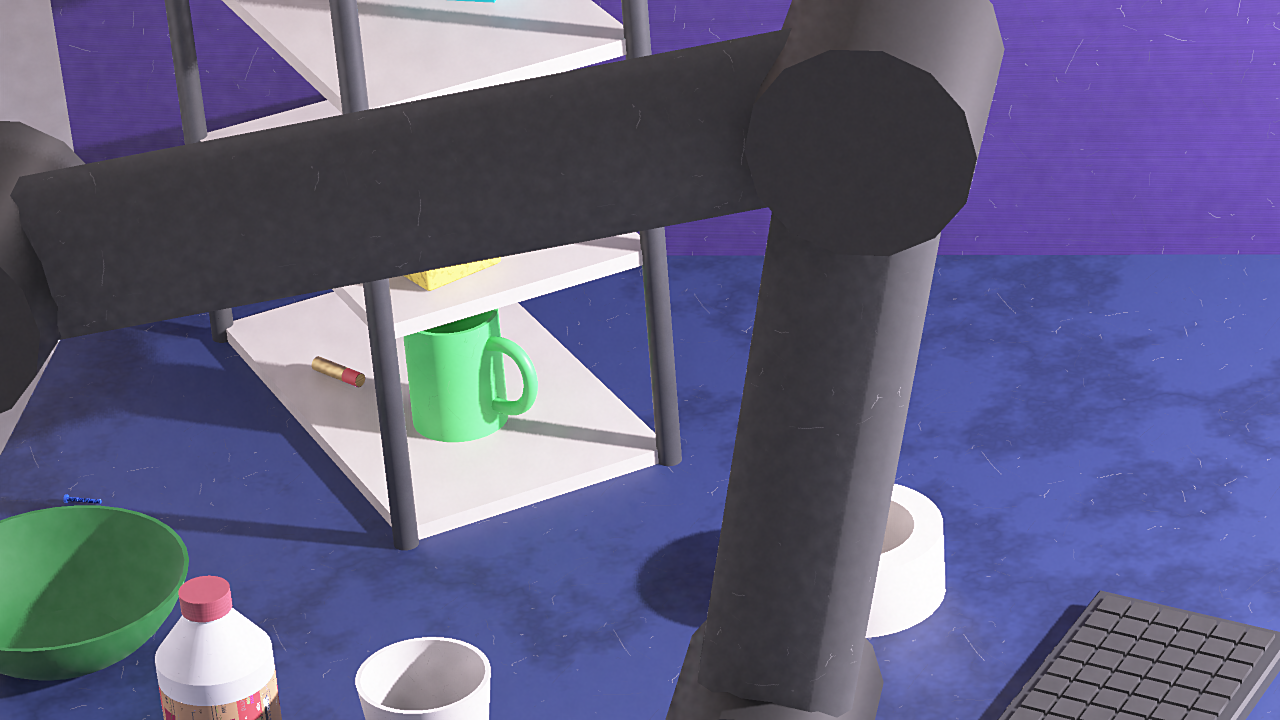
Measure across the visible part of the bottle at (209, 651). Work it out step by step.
Actual size ≈ 6.8 cm
Edges: (155, 659), (270, 643)
Size in pixels = √((270 − 155)² + (659 − 643)²) = 116 px
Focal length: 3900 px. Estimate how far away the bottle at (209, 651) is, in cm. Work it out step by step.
Depth = focal length × actual size ÷ size in pixels = 3900 × 6.8 ÷ 116 = 228.6 cm
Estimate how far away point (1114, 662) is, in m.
2.37
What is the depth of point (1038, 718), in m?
2.33
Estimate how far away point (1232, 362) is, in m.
2.71
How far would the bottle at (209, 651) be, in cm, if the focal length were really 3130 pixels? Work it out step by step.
Depth = focal length × actual size ÷ size in pixels = 3130 × 6.8 ÷ 116 = 183.5 cm
